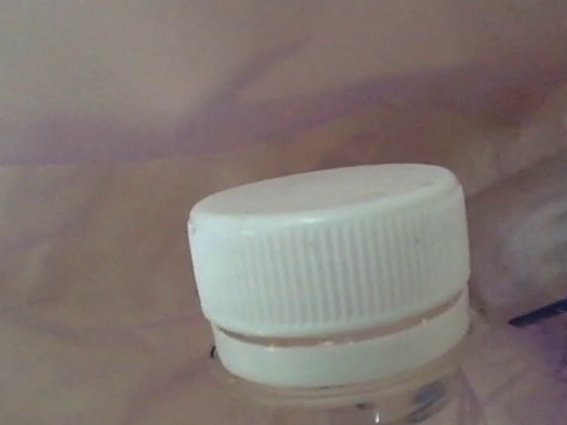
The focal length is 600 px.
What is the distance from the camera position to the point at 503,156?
0.884 ft

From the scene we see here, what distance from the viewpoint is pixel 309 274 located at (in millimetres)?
81

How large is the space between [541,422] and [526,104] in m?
0.146

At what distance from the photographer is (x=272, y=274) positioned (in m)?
0.082

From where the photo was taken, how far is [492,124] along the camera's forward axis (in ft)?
0.899

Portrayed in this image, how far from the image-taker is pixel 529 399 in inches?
10.31

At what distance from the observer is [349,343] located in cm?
8.3

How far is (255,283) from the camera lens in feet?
0.272

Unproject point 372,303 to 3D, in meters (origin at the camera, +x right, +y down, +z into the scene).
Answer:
(0.012, 0.013, 0.081)

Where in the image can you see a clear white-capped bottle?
[336, 401]

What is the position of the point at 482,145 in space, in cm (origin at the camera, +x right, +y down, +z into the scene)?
(9.3, -3.1, 27.6)

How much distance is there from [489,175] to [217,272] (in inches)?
8.48

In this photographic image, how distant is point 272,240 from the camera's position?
82mm
